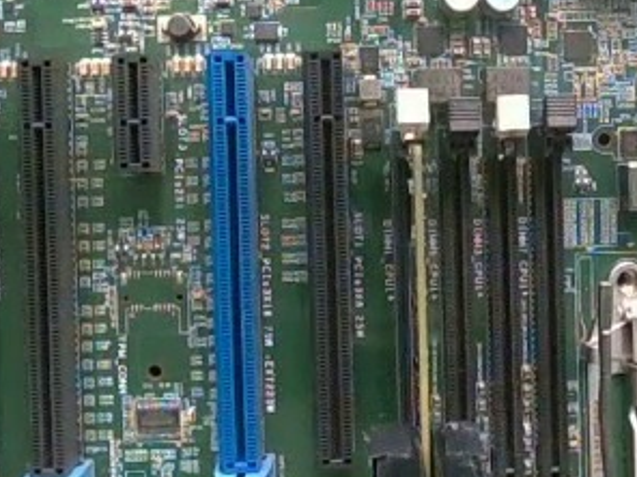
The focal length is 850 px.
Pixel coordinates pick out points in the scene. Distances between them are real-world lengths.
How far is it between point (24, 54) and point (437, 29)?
9.2 cm

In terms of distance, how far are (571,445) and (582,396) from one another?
1.1cm

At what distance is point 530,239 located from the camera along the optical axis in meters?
0.19

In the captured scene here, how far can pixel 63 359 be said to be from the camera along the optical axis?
7.48 inches

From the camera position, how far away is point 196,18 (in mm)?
188

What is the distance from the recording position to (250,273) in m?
0.18

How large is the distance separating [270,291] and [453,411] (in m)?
0.05

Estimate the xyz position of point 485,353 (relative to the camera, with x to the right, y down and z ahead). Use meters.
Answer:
(0.037, 0.025, 0.190)

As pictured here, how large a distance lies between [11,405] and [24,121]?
0.06 m

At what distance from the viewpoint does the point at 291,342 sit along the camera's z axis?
7.59 inches

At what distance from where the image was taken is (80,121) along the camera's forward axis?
0.19 meters

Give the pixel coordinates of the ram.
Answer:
(420, 284)

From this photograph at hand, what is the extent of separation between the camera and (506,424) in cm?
19.0

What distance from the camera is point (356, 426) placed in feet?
0.63

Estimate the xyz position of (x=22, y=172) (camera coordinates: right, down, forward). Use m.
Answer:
(-0.064, -0.014, 0.186)
